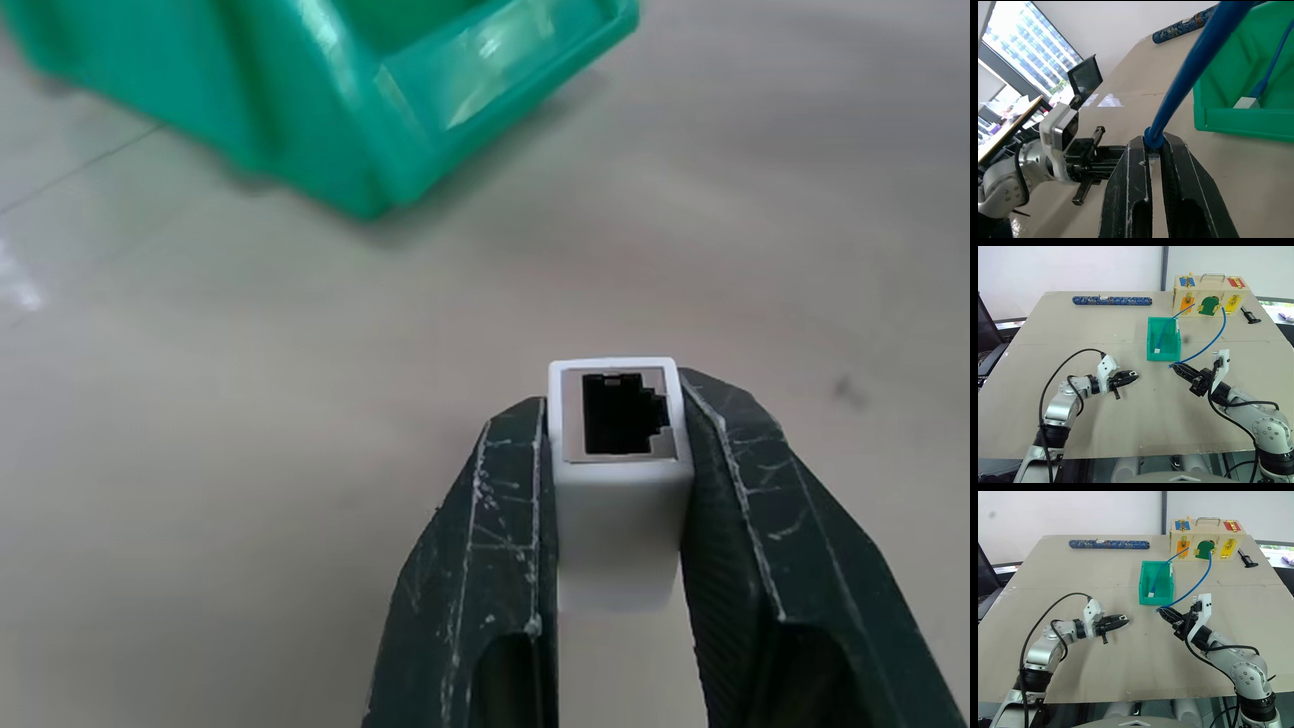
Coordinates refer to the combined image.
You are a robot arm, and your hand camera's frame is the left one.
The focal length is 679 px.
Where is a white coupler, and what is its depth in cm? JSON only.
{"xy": [614, 508], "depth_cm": 8.2}
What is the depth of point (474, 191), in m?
0.192
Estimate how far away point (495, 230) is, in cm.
18.1
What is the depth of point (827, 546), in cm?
6.3
